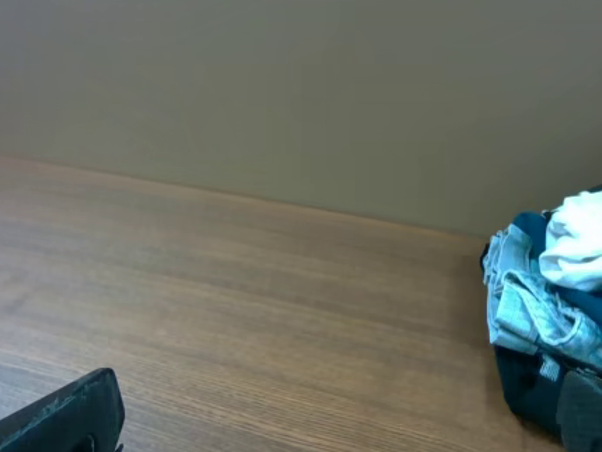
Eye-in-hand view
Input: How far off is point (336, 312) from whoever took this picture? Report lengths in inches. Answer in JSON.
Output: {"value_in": 17.3}
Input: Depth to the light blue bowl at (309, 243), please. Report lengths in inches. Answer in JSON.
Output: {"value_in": null}
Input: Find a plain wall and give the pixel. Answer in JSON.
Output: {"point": [326, 72]}
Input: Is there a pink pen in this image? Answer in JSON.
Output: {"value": false}
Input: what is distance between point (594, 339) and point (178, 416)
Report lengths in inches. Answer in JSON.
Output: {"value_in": 11.7}
